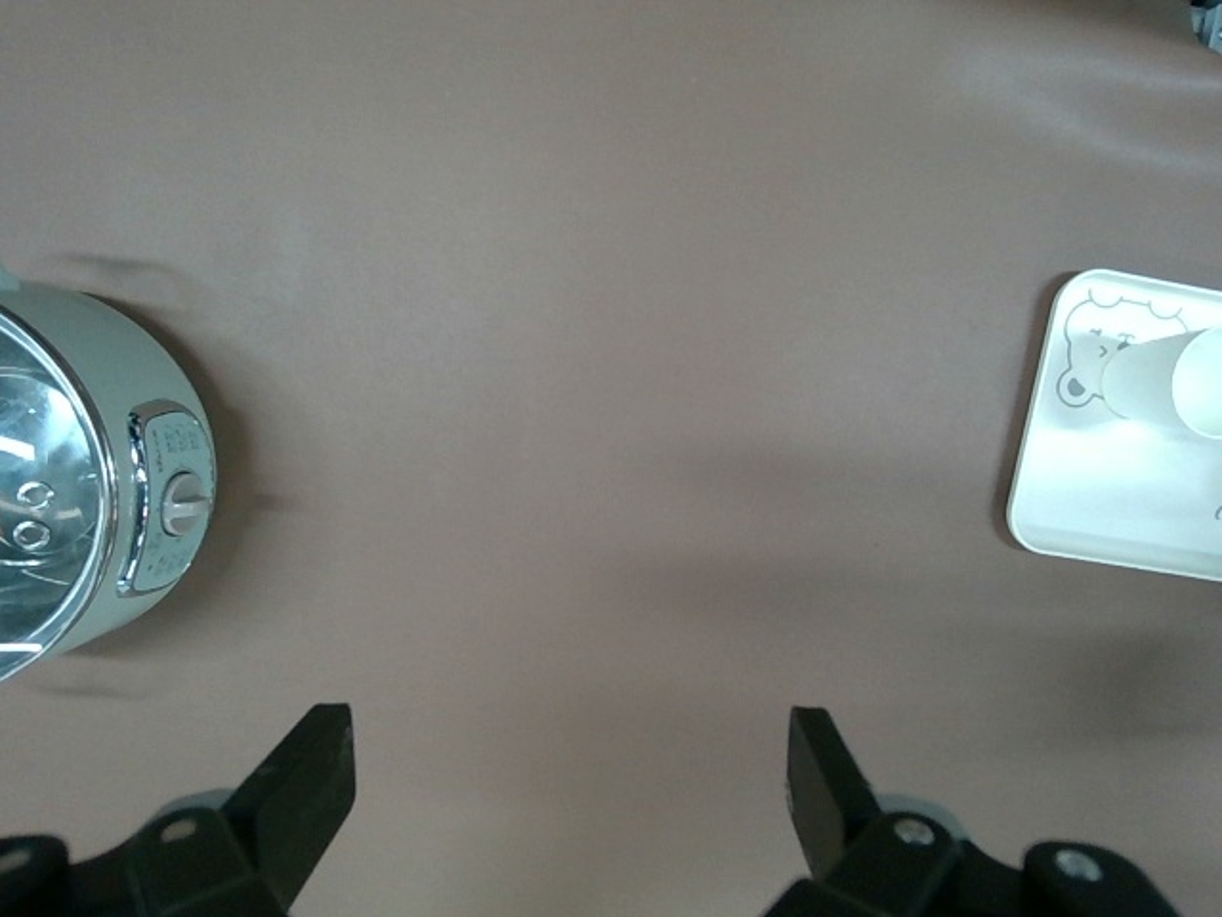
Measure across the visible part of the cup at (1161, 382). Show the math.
Actual size ≈ 6.3 cm
Opposite edges: (1161, 339), (1161, 426)
Size in pixels = 426 - 339 = 87 px
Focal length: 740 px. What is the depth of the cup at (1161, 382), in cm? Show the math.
Depth = focal length · actual size / size in pixels = 740 · 6.3 / 87 = 53.6 cm
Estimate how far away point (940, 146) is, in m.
0.547
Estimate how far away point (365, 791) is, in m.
0.572
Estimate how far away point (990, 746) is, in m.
0.601
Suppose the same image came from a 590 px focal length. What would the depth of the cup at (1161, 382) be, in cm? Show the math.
Depth = focal length · actual size / size in pixels = 590 · 6.3 / 87 = 42.7 cm
